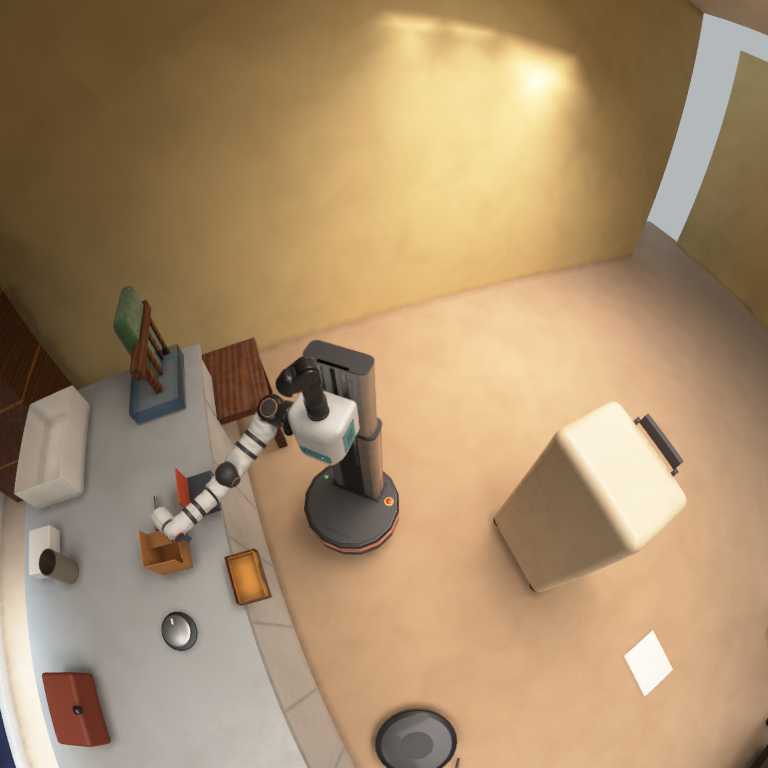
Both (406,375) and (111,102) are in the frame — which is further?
(406,375)

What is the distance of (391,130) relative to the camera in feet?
6.257

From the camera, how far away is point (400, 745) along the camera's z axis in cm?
115.8

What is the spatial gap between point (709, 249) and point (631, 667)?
5.521 meters

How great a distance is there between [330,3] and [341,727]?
144.75 inches

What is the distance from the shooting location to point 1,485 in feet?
5.509

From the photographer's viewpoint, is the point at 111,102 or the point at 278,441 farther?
the point at 278,441

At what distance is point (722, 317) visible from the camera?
3243 mm

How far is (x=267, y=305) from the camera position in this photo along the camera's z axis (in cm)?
255.7

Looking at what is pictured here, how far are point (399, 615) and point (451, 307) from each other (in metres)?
2.427

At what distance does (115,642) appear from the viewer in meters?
0.896

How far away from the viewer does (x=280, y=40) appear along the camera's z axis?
1263 millimetres

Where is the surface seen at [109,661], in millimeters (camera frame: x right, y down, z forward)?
(-1037, 1049, 841)

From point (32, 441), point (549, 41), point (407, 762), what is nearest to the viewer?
point (407, 762)

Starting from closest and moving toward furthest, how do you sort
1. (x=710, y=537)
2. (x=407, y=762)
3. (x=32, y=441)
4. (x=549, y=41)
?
1. (x=407, y=762)
2. (x=32, y=441)
3. (x=549, y=41)
4. (x=710, y=537)

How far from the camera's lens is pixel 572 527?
1244 millimetres

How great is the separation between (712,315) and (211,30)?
5.427 metres

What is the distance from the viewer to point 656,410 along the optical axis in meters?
2.434

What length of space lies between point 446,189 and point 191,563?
2669 millimetres

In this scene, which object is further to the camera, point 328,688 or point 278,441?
point 278,441

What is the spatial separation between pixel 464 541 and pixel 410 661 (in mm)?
737

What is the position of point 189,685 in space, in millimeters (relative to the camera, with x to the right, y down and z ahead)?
(-668, 1035, 849)

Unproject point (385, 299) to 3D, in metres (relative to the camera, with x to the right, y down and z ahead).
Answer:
(0.012, -0.691, 2.979)
